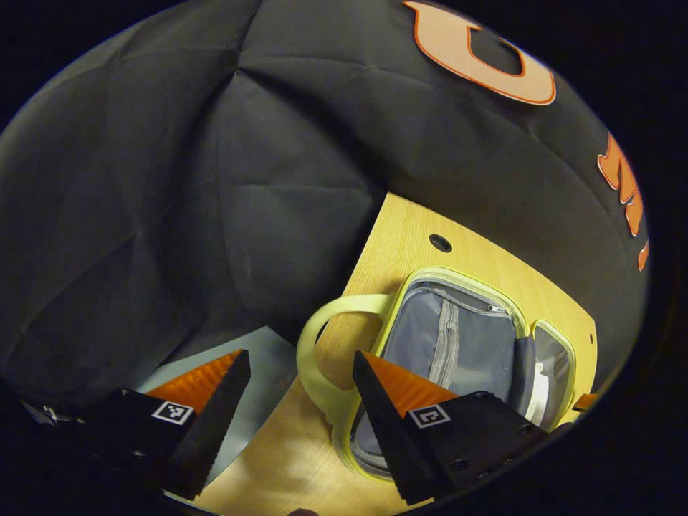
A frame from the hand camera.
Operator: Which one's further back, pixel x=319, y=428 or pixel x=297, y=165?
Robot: Pixel x=297, y=165
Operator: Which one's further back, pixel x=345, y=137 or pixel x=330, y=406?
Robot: Pixel x=345, y=137
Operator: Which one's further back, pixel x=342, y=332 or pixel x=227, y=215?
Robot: Pixel x=227, y=215
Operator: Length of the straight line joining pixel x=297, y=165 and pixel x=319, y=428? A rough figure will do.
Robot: 51 cm
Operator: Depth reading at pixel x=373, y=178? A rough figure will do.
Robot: 50 cm
